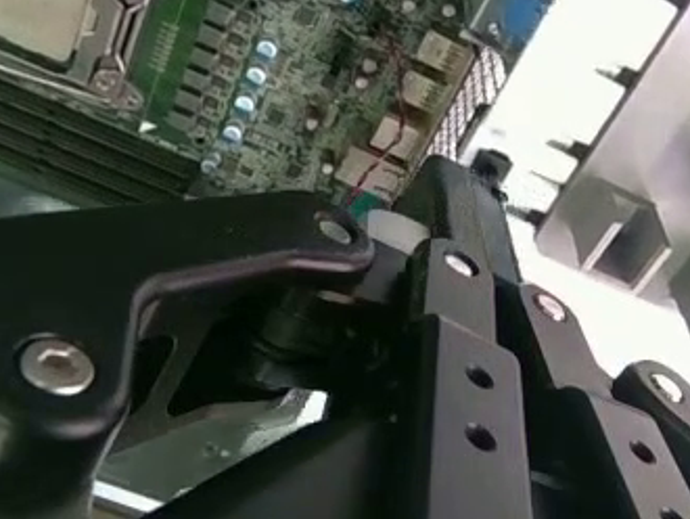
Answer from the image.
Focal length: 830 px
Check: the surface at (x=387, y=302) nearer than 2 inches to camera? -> no
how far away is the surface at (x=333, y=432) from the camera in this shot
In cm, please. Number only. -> 8.9
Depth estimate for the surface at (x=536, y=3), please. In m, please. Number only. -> 0.204
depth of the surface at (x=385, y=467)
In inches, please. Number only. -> 3.4
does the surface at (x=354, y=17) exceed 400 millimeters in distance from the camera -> no
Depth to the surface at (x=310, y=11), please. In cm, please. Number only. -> 33.3
